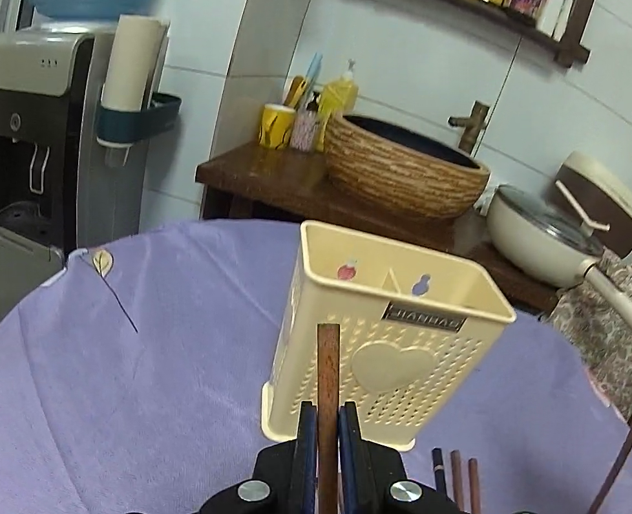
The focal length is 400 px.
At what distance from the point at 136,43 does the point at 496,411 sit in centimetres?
72.2

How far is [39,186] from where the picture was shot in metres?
0.631

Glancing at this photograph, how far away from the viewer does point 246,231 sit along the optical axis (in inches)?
20.82

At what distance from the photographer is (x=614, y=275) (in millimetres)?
687

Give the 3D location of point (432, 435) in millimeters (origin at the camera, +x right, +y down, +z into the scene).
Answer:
(106, 159, 322)

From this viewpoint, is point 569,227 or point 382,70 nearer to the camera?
point 569,227

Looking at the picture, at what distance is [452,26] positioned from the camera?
92.9cm

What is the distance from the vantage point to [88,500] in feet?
0.625

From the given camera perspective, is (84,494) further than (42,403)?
No

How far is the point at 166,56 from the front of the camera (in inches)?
29.25

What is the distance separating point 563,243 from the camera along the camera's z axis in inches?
25.80

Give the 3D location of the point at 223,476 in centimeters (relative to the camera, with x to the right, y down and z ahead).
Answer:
(-6.6, 15.0, 24.1)

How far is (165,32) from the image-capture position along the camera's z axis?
55.6 cm

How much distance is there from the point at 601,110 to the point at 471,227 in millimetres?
616

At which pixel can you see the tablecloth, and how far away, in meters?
[119,411], 0.258 meters

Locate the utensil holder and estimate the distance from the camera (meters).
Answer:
(394, 346), 0.234 meters

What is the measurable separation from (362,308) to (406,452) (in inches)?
6.58

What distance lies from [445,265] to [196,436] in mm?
225

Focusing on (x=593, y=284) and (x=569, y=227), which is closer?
(x=593, y=284)
